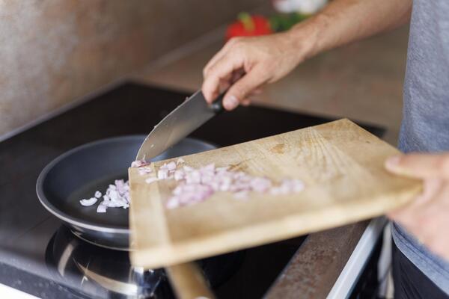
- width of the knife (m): 0.041
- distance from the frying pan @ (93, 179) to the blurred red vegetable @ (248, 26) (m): 0.661
